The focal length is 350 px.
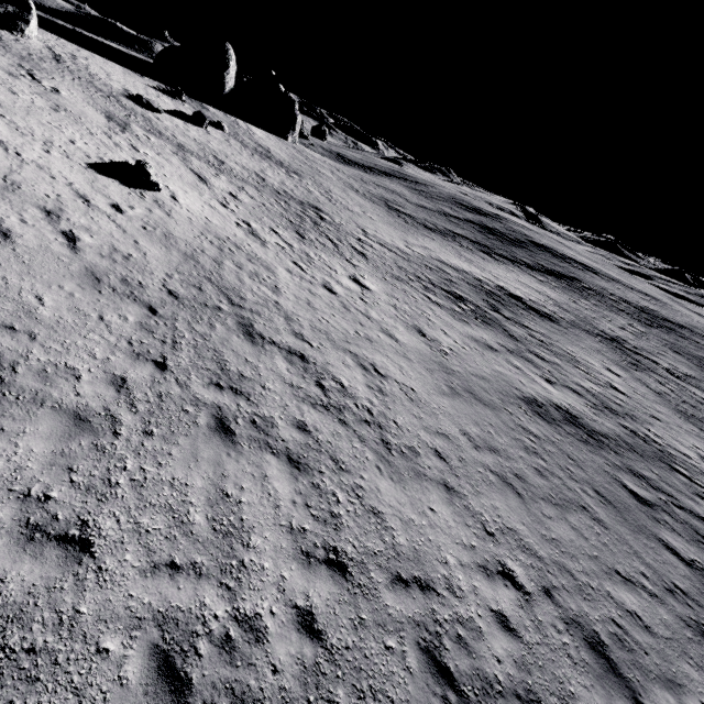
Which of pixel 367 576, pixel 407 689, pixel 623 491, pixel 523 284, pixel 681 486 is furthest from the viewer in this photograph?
pixel 523 284

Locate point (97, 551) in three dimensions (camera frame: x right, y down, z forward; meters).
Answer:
(-3.69, 2.89, 5.10)

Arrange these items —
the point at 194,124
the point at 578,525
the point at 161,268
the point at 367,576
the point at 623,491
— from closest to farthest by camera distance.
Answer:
the point at 367,576, the point at 578,525, the point at 161,268, the point at 623,491, the point at 194,124

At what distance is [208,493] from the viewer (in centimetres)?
649

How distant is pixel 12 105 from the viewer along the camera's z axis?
15398 mm

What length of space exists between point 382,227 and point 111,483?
112ft

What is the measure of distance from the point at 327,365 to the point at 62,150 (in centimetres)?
1456

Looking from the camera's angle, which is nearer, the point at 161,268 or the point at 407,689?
the point at 407,689

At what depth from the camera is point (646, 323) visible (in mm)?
39500

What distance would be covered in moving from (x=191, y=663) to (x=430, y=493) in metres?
5.96

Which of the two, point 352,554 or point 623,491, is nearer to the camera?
point 352,554

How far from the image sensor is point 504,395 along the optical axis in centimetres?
1530

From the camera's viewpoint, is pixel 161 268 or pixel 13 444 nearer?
pixel 13 444

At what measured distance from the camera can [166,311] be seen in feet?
32.5

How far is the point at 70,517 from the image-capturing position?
5266 mm

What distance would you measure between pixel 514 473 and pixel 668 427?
14420mm

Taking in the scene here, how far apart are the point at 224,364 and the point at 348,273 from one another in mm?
11965

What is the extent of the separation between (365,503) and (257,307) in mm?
7676

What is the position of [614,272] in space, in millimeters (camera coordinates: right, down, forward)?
(50961, -15491, 68375)

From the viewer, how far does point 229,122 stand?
41688 mm

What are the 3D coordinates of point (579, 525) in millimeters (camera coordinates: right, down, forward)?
(6625, 5053, 10266)

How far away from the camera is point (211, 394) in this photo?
27.4ft

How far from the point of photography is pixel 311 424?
29.9 feet
